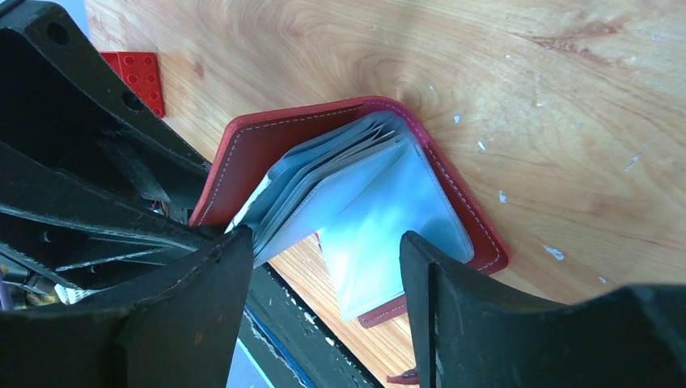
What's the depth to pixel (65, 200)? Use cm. 12.0 centimetres
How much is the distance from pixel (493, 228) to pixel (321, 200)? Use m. 0.069 metres
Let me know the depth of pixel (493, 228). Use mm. 135 millimetres
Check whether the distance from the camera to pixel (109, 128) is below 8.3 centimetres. no
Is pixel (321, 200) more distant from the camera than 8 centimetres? yes
